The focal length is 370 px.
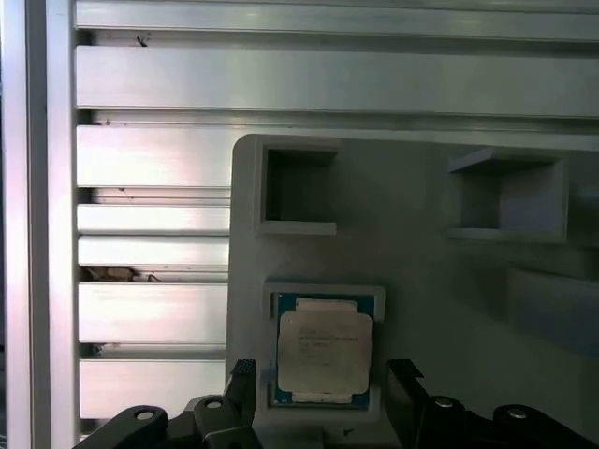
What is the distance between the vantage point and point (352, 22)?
18.7 cm

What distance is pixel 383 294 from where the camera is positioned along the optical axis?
17.3 cm

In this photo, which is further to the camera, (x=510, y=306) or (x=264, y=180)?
(x=510, y=306)

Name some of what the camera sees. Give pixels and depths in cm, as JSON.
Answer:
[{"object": "cpu", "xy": [323, 348], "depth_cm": 17.0}]

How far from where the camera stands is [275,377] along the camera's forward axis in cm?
17.5

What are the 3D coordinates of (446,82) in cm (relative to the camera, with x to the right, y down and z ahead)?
(7.7, -7.6, 18.9)

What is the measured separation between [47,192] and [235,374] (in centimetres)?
13.8

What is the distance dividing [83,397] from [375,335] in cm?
15.3

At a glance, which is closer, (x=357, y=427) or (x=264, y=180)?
(x=264, y=180)

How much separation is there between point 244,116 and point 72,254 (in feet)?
0.368

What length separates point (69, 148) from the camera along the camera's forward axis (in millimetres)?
185

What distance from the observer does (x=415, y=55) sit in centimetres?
18.9

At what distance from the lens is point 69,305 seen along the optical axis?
187mm

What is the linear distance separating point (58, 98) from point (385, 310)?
19.5 cm

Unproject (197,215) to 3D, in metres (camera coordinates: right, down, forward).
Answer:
(-0.051, -0.007, 0.188)

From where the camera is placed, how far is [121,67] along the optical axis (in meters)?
0.185

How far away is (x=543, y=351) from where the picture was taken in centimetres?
19.0
